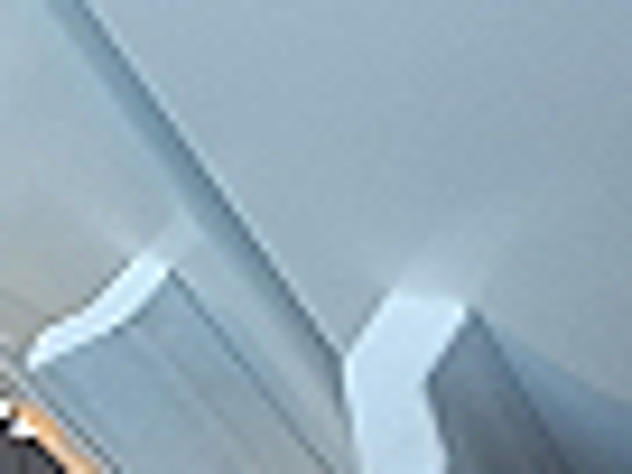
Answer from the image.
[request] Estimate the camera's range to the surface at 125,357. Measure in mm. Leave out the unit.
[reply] 162
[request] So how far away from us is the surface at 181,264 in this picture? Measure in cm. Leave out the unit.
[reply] 16.4
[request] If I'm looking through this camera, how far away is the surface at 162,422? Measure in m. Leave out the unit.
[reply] 0.169
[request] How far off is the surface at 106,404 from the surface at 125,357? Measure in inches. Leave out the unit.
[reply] 0.4
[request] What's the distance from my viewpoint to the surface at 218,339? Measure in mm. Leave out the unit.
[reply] 170
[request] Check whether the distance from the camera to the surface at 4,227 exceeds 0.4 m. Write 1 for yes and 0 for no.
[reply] 0
